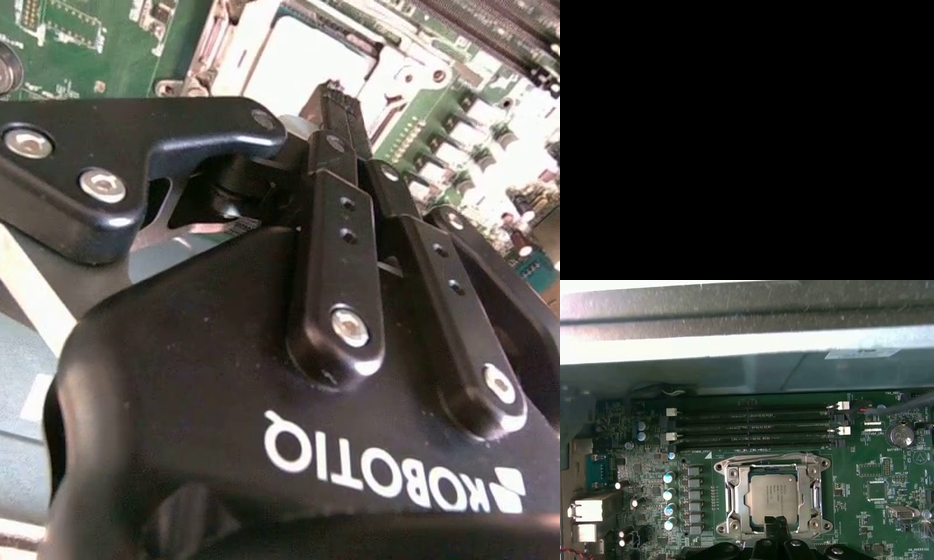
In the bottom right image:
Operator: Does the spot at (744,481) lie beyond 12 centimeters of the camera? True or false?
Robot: true
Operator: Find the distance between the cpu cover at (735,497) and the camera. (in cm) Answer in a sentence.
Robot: In camera coordinates, the cpu cover at (735,497) has a depth of 20.1 centimeters.
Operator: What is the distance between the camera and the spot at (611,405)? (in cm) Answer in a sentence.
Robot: The distance from the camera to the spot at (611,405) is 21.1 centimeters.
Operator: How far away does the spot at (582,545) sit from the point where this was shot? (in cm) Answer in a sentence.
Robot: The spot at (582,545) is at a depth of 19.1 centimeters.
